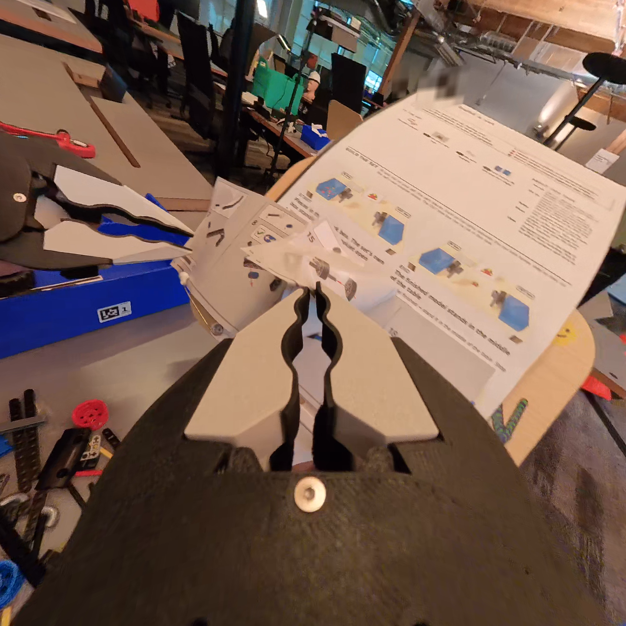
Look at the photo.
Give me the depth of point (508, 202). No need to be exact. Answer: 0.3 metres
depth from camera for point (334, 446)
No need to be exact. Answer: 0.3 metres
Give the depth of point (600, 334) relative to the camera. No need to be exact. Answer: 1.4 metres
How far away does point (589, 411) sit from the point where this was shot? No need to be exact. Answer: 2.1 metres
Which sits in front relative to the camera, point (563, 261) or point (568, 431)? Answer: point (563, 261)
